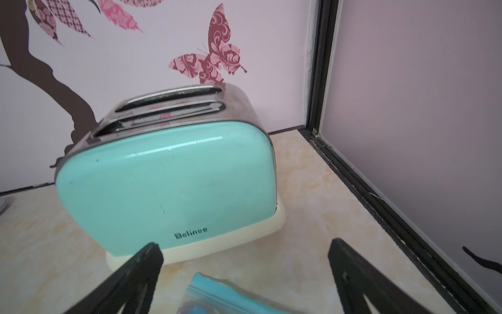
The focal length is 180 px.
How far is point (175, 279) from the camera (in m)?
0.251
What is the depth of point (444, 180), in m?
0.262
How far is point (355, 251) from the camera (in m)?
0.080
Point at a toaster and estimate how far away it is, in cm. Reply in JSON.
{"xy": [163, 185], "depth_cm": 19.5}
